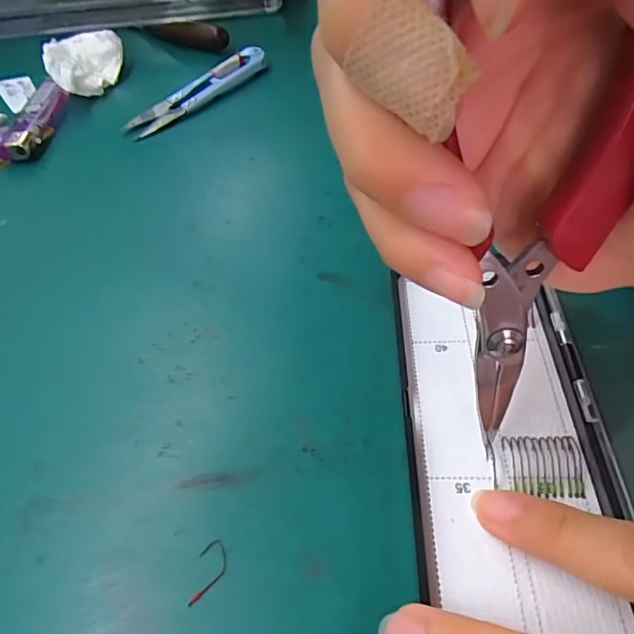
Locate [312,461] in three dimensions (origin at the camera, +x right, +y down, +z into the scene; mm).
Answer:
(-1, 47, 162)

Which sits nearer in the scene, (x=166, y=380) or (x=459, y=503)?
(x=459, y=503)

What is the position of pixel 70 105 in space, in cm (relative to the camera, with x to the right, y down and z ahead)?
(-15.7, -13.5, 32.0)

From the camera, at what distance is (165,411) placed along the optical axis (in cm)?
17.8

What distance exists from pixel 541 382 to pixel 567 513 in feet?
0.154

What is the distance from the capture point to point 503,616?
12.8 cm

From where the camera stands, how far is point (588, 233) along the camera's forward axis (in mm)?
107

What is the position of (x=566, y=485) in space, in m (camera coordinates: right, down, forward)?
(0.073, 0.049, 0.146)

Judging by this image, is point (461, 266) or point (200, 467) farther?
point (200, 467)

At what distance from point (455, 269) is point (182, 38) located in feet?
1.127

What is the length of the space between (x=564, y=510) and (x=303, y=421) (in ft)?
0.268

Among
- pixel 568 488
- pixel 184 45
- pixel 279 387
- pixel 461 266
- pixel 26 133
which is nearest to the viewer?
pixel 461 266

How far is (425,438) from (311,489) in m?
0.039

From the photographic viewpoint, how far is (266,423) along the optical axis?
17.2 centimetres

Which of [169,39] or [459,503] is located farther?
[169,39]

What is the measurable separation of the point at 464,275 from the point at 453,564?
0.085 m

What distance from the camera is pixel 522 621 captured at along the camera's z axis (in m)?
0.126

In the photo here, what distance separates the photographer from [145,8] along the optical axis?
0.438 meters

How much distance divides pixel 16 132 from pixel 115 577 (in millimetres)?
250

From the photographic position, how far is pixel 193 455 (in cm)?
16.5

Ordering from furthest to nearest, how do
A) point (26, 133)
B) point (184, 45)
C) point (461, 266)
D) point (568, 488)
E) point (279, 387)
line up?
point (184, 45), point (26, 133), point (279, 387), point (568, 488), point (461, 266)

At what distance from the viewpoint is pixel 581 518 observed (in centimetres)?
12.5

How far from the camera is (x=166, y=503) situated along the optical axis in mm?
156
